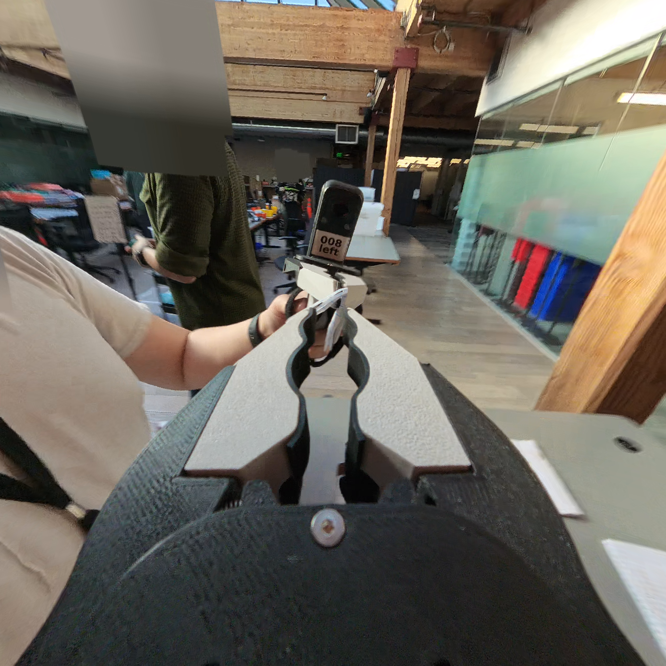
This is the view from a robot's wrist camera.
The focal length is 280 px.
So how far away from us is point (395, 259) in this picture, in metres?

about 2.78 m

Work out how far point (654, 133) is from the camera's viewpoint. I need it in metres.

about 1.91 m

From this vantage point, how far off is point (91, 381), in metres?

about 0.30 m

Estimate the camera's range to point (506, 23). I need it in metres.

about 3.62 m

I need the actual distance from point (91, 381) to point (506, 23), not the on-screen one. I need it in metres.

about 5.81 m

0.5 m: is point (238, 204) farther than that from the camera?

yep

